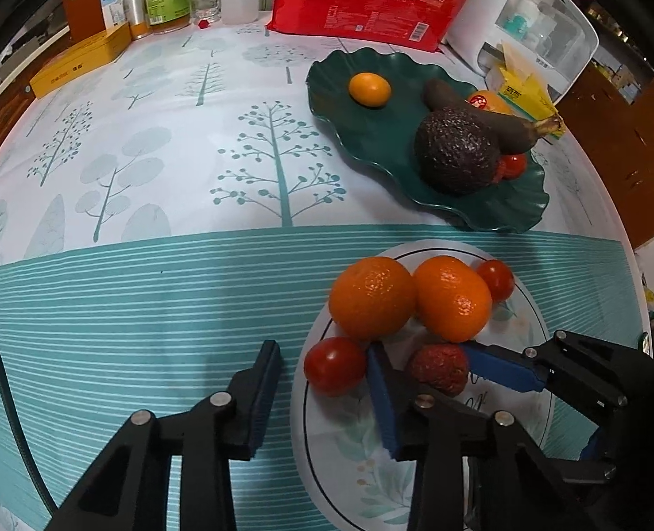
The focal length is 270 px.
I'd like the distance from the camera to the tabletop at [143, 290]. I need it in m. 0.124 m
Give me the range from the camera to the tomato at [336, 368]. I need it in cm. 10.7 cm
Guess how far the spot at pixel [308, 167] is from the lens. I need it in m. 0.174 m
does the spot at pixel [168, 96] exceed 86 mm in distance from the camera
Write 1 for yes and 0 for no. 1
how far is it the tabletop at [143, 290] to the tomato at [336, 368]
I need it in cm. 10.9 cm
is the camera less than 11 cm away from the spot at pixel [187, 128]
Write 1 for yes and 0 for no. 0
